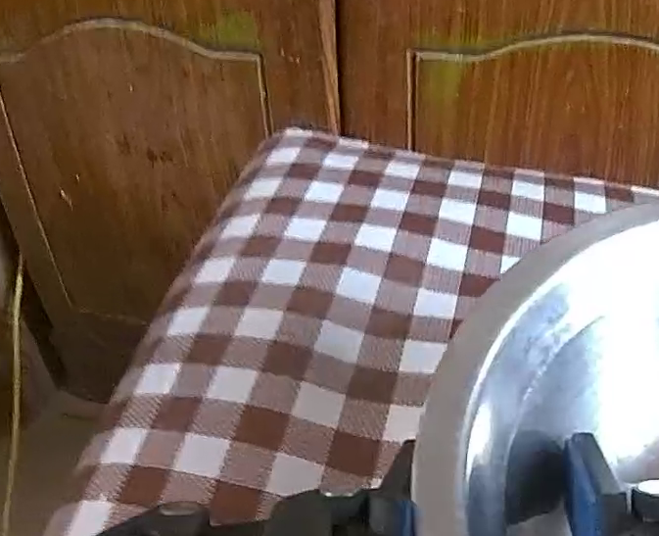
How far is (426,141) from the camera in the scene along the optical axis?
0.501 metres

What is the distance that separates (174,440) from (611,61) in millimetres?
350

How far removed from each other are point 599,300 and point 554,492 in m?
0.046

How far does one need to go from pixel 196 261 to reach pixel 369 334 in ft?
0.303

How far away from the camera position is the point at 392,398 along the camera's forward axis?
0.801 ft

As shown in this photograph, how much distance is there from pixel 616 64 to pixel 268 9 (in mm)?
231

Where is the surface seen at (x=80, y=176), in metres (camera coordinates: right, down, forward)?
(-0.225, -0.080, 0.624)

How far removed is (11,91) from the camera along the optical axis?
58.7cm

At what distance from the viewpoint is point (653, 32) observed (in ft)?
1.314

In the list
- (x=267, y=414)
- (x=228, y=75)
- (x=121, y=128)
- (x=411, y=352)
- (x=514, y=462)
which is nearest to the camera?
(x=514, y=462)

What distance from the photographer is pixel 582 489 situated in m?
0.119

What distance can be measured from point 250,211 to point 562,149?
9.59 inches

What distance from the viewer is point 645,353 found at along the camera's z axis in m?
0.166

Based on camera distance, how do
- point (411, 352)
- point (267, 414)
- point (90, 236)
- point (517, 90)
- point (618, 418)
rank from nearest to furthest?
point (618, 418)
point (267, 414)
point (411, 352)
point (517, 90)
point (90, 236)

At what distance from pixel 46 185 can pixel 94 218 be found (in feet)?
0.190

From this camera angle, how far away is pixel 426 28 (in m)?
0.450

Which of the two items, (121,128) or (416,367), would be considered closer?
(416,367)

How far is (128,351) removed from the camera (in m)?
0.763

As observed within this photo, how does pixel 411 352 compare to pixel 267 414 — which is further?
pixel 411 352

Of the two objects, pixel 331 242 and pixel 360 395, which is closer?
pixel 360 395

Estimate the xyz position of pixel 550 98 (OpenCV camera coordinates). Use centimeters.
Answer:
(14.1, -11.2, 45.2)

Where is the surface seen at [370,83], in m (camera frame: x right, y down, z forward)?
(0.025, -0.125, 0.487)

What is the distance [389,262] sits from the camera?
0.968 ft
